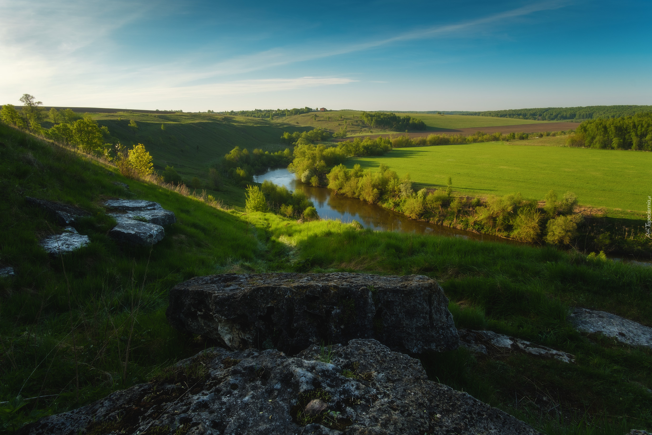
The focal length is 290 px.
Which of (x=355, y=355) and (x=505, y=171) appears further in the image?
(x=505, y=171)

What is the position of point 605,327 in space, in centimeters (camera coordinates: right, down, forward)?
(409, 160, 418)

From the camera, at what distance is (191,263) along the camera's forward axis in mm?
6484

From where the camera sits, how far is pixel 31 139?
8648mm

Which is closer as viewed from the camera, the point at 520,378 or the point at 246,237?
the point at 520,378

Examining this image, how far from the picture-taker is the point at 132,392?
1.96 m

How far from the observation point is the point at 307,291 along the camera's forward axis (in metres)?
3.18

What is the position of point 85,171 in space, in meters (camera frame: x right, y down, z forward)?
(-7.66, -1.47, 9.12)

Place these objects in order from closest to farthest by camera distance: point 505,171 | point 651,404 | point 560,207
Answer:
point 651,404, point 560,207, point 505,171

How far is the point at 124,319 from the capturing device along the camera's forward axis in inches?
143

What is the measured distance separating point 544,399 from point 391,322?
1.67 metres

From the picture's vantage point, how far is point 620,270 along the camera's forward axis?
564 centimetres

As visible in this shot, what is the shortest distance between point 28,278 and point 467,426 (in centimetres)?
587

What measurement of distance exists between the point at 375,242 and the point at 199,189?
1584 inches

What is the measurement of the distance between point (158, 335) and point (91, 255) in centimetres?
313

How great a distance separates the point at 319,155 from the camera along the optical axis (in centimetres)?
7081

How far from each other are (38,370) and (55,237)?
8.95 feet

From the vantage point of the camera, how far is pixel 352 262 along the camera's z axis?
7.83 m

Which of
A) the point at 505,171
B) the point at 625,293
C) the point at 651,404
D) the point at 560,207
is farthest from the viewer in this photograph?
the point at 505,171

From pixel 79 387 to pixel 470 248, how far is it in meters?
7.64

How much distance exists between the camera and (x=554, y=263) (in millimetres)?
6008

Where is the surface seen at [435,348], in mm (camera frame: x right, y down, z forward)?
(1178, 1412, 3080)

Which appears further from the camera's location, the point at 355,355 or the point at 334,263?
the point at 334,263
